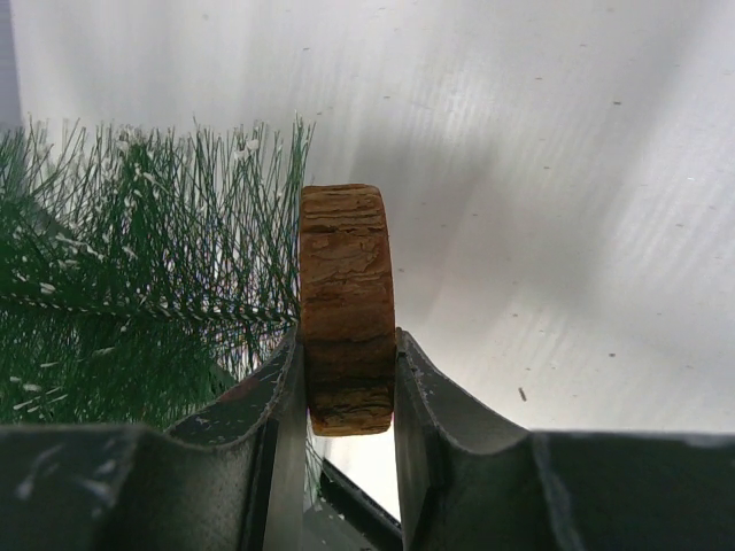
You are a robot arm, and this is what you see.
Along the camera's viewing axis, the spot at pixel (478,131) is 17.3 centimeters out.
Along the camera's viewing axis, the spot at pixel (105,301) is 16.4 centimeters out.
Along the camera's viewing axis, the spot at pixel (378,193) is 14.1 centimeters out.
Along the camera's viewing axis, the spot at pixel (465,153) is 17.8 centimeters out.
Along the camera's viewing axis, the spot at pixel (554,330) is 17.2 centimeters out.
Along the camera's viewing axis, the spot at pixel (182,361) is 16.4 centimeters out.
